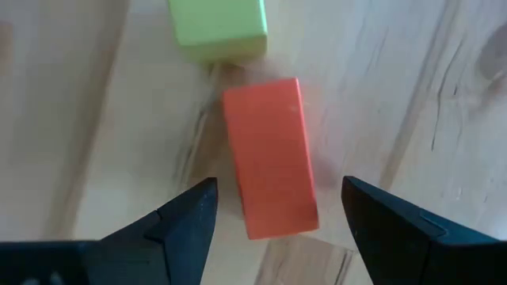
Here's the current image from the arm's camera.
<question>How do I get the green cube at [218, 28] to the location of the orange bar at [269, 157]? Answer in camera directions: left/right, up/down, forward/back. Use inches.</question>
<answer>right 0.7, down 1.6, forward 0.7</answer>
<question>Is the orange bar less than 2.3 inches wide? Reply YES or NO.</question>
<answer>YES</answer>
